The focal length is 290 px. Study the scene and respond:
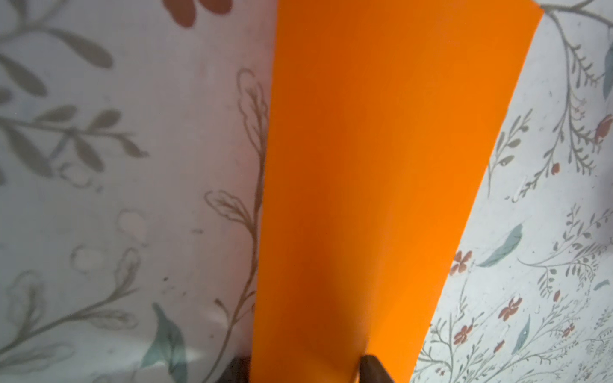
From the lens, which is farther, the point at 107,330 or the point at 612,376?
the point at 612,376

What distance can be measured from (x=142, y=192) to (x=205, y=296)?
32 millimetres

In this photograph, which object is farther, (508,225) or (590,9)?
(508,225)

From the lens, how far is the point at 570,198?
0.467 feet

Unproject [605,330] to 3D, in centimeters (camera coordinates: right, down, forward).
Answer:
(26.8, 11.7, 25.1)

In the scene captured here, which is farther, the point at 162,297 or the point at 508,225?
the point at 508,225

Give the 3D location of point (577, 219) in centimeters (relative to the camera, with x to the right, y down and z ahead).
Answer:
(14.5, 1.5, 15.3)

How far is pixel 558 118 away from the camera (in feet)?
0.380

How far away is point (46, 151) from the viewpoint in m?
0.055

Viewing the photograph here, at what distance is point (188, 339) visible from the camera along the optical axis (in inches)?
3.19

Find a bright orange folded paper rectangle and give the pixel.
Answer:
[363,154]

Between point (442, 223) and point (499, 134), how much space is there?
0.119ft

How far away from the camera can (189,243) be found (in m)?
0.072

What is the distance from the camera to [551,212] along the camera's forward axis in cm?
14.0

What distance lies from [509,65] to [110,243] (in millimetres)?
123

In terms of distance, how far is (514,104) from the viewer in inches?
4.04

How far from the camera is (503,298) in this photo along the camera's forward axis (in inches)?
5.94

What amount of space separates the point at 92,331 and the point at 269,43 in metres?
0.077
